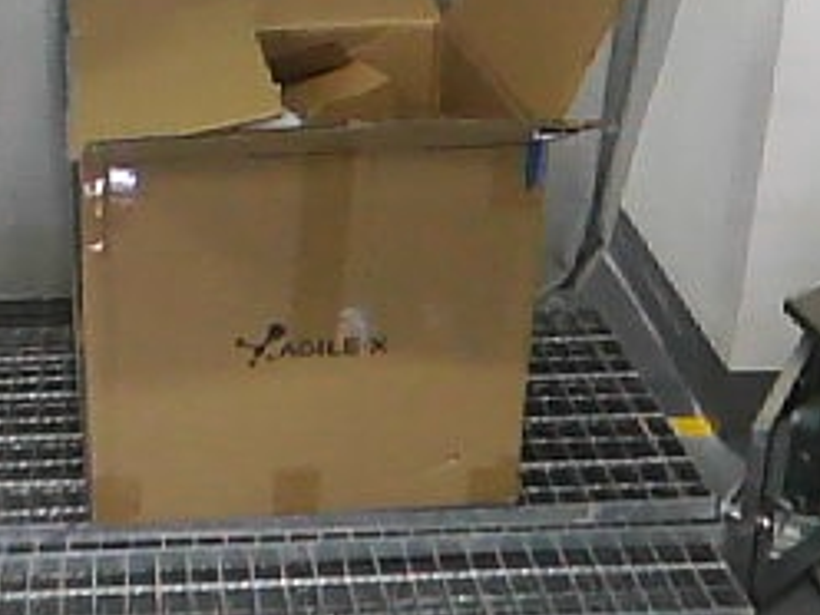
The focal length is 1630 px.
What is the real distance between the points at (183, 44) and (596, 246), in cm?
76.1
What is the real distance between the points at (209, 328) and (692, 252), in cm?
107.4
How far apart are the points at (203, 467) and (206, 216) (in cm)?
29.8
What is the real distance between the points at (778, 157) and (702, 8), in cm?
29.8
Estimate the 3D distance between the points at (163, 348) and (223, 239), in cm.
14.2
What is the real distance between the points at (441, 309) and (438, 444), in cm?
16.2
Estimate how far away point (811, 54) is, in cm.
216.6
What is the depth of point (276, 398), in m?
1.786
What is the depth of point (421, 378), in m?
1.786
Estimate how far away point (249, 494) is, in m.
1.827
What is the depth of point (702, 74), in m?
2.442
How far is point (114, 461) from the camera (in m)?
1.793
